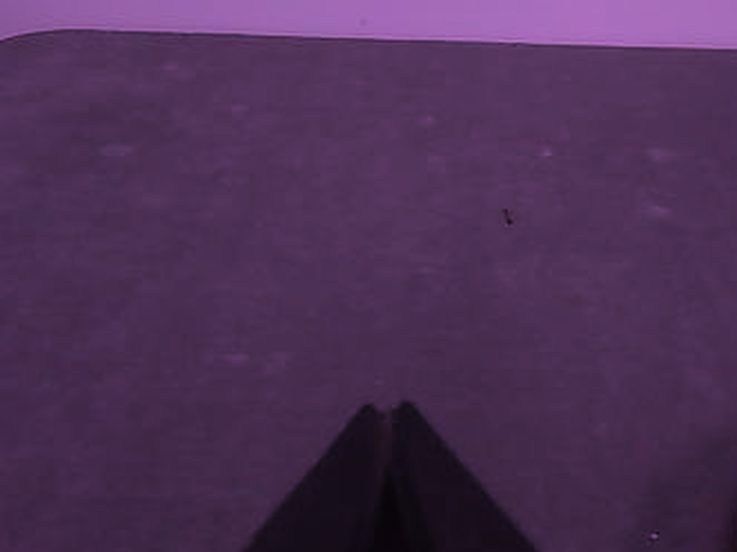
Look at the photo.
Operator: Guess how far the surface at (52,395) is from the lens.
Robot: 36.5 centimetres
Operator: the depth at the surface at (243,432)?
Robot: 34.8 centimetres
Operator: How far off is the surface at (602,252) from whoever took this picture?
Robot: 46.1 centimetres
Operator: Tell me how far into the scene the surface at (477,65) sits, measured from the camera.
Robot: 68.2 centimetres
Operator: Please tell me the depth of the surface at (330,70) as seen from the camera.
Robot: 67.2 centimetres
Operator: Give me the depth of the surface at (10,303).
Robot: 41.5 centimetres
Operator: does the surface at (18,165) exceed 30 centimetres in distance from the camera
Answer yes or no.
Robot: Yes
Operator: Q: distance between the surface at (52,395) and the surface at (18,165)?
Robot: 20.8 centimetres
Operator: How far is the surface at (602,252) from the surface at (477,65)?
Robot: 26.1 centimetres
